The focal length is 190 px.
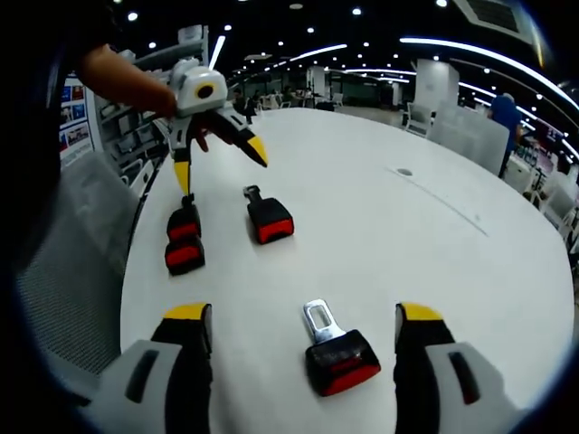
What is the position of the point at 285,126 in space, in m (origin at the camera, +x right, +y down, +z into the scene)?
(-0.050, -0.468, 0.850)

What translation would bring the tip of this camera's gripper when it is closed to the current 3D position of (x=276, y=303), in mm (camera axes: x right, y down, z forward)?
(-23, 17, 48)

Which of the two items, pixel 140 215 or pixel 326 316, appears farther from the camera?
pixel 140 215

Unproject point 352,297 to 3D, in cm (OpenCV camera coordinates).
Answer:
(5.6, 7.6, 17.4)

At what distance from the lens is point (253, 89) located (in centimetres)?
521.4

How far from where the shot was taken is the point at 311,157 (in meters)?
0.47

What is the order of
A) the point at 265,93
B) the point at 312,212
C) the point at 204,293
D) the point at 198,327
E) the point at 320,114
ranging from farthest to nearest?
the point at 265,93
the point at 320,114
the point at 312,212
the point at 204,293
the point at 198,327

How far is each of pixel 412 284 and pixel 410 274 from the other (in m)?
0.01

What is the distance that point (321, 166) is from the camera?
1.394 ft

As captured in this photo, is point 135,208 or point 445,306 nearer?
point 445,306

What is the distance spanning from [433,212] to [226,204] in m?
0.37

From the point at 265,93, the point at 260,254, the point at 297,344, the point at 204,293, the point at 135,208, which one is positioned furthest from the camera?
the point at 265,93

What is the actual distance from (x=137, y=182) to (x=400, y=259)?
2.881 ft

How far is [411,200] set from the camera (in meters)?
0.31

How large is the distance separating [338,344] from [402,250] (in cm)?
15.4

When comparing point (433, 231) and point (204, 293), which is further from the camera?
point (433, 231)

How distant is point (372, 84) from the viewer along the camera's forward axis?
4.69m

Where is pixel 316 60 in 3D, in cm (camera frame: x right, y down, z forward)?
(67.7, -537.9, 462.1)

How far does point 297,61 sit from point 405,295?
7022 millimetres

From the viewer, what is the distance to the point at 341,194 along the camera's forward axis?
0.33 meters

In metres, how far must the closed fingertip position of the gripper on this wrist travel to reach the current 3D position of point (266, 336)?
0.05

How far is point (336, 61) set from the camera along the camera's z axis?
4557mm

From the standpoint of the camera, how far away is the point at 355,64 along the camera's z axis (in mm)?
4508

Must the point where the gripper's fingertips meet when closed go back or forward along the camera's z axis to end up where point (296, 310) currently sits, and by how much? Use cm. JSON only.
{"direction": "forward", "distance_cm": 4.2}

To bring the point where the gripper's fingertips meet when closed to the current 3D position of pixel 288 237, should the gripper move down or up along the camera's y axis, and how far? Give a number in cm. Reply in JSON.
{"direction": "up", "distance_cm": 4.2}

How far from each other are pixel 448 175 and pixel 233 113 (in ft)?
1.83

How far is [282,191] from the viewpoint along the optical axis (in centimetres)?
34.1
